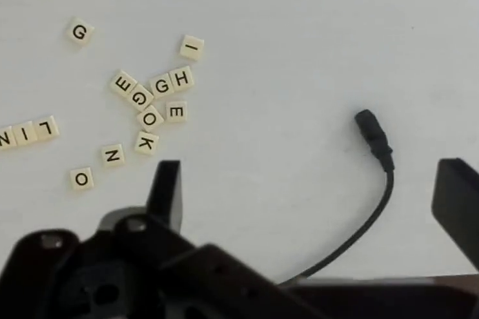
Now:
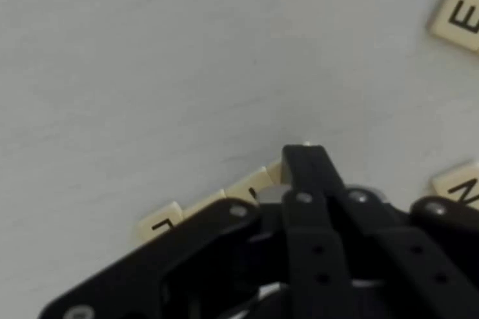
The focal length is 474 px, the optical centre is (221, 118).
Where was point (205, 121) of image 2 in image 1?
[11, 94]
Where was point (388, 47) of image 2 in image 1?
[92, 86]
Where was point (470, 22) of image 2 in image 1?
[123, 86]
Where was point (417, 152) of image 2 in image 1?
[97, 133]
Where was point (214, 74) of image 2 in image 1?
[20, 76]
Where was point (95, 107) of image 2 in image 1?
out of view
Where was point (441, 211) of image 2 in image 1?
on the gripper
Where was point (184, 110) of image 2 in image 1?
[4, 87]
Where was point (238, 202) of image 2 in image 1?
on the gripper
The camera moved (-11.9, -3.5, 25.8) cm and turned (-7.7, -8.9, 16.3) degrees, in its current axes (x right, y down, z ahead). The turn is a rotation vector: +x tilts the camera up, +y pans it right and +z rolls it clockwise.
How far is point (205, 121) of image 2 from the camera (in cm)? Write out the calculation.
In image 1: (11, 94)
Lens distortion: small
Without the rotation = (11, 94) rotated by (7.7, 8.9, -16.3) degrees = (85, 81)
Shift in x = 85 − 205 = -120 px
Pixels from centre = 85 − 221 = -136 px
Depth = (focal length × move right − pixels from centre × move ahead) / shift = (474 × (-11.9) − (-136) × 25.8) / (-120) = (-5640.6 − (-3508.8)) / (-120) = -2131.8 / (-120) = 17.8 cm
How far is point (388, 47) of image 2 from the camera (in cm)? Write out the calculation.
In image 1: (92, 86)
Lens distortion: small
Without the rotation = (92, 86) rotated by (7.7, 8.9, -16.3) degrees = (154, 51)
Shift in x = 154 − 388 = -234 px
Pixels from centre = 154 − 221 = -67 px
Depth = (focal length × move right − pixels from centre × move ahead) / shift = (474 × (-11.9) − (-67) × 25.8) / (-234) = (-5640.6 − (-1728.6)) / (-234) = -3912 / (-234) = 16.7 cm
